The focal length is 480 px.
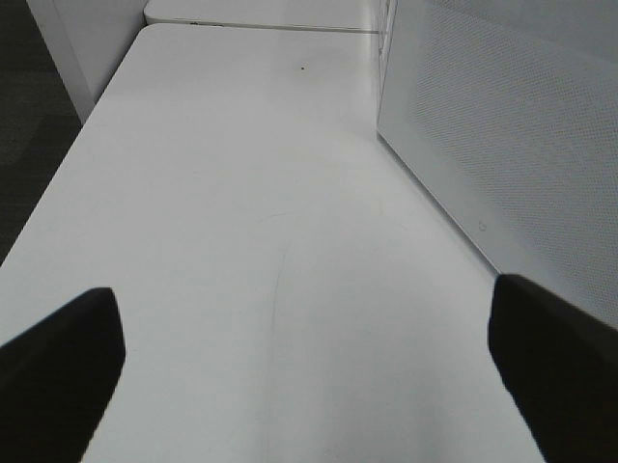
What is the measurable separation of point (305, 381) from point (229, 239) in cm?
15.3

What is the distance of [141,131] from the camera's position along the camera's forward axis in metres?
0.553

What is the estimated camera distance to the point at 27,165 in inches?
61.14

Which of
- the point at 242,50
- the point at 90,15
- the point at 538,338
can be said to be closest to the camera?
the point at 538,338

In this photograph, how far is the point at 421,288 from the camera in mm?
416

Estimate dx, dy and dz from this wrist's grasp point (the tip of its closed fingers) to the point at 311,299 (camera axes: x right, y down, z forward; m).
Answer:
(0.004, 0.045, 0.288)

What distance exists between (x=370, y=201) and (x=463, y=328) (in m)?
0.154

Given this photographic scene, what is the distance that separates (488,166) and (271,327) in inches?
8.64

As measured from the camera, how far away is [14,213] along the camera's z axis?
4.650 ft

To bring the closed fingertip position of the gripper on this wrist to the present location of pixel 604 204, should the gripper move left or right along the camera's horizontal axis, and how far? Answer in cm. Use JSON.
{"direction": "right", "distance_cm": 18.3}

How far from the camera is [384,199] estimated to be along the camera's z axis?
0.485 m

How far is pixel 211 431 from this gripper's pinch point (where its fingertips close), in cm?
26.1

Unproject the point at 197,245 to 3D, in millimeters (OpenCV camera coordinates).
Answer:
(-103, 33, 446)

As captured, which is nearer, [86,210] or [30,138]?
[86,210]

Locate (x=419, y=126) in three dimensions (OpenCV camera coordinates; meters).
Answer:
(0.109, -0.081, 0.465)

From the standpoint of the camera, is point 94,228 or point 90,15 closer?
point 94,228

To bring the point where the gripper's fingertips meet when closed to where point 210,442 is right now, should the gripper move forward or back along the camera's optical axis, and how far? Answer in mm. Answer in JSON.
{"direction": "forward", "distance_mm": 214}

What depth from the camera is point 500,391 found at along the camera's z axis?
35.9cm

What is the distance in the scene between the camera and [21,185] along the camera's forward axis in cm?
149.4

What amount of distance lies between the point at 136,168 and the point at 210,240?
0.439 feet

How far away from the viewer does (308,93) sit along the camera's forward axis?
0.601 meters

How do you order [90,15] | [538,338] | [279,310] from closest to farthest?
[538,338], [279,310], [90,15]

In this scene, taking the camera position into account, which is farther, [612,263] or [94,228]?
[94,228]

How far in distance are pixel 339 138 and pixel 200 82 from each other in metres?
0.206

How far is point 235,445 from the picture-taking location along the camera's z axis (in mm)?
334

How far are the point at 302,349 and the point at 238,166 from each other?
22.1 cm

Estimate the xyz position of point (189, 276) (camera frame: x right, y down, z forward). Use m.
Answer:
(-0.104, 0.059, 0.424)
